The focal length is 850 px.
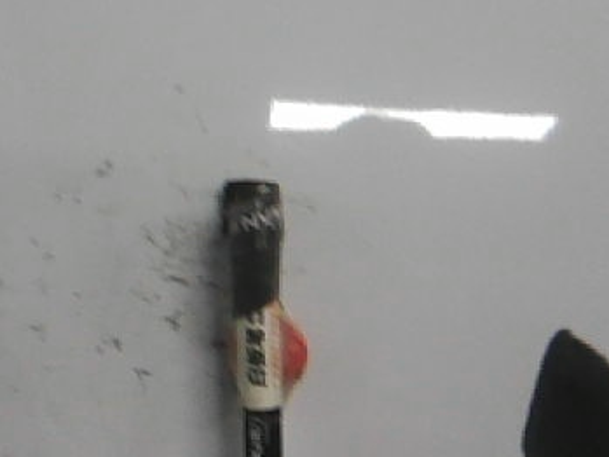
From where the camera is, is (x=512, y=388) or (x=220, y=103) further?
(x=512, y=388)

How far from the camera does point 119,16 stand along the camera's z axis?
313mm

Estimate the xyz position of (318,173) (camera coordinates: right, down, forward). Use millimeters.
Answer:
(5, -21, 326)

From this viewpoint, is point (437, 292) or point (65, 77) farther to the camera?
point (437, 292)

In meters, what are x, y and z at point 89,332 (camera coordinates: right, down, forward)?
(-0.082, 0.040, 0.322)

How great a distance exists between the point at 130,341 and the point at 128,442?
1.54 inches

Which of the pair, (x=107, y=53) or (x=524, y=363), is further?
(x=524, y=363)

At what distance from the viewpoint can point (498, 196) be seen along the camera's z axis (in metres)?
0.333

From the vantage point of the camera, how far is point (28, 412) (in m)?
0.322

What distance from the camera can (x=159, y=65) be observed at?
0.316 metres

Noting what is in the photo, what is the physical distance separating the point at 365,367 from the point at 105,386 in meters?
0.100

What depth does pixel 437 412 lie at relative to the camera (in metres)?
0.338

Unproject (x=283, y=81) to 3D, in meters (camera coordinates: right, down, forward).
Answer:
(-0.008, -0.056, 0.321)

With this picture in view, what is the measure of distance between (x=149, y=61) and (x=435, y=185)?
0.118 m

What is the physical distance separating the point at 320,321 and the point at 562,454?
0.235m

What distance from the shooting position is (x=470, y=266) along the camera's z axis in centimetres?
33.5

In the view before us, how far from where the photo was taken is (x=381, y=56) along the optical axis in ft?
1.063

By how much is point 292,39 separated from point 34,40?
0.096 metres

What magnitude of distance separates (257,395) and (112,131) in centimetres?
11.1

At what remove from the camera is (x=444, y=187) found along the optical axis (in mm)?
331

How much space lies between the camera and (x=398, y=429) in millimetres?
337
